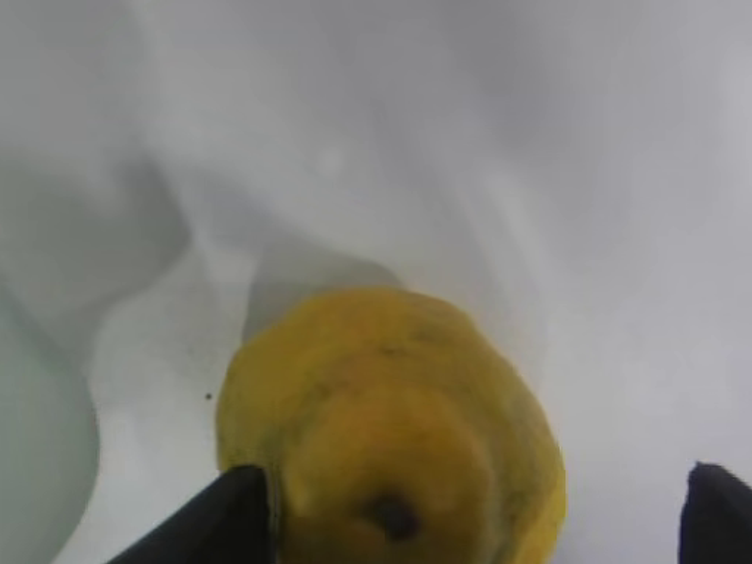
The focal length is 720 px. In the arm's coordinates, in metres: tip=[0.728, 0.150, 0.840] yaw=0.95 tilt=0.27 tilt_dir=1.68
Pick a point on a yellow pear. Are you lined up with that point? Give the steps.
Yellow pear: at (401, 441)
Going straight down, the gripper lands at: (476, 518)
Offset right in the picture ≈ -0.014 m
Offset up in the picture ≈ 0.020 m
Picture right, in the arm's axes = (cos(yaw), sin(yaw)) = (cos(0.95), sin(0.95)) = (0.582, 0.813)
Picture up, in the arm's axes = (-sin(yaw), cos(yaw)) = (-0.813, 0.582)
Move = offset right × picture right + offset up × picture up = -0.014 × (0.582, 0.813) + 0.020 × (-0.813, 0.582) = (-0.024, 0.000) m
New position = tip + move = (0.728, 0.150) + (-0.024, 0.000) = (0.704, 0.150) m
Distance to move = √((-0.024)² + 0.000²) = 0.024 m
Lined up (within 0.02 m)? 0.024 ≥ 0.02, so no
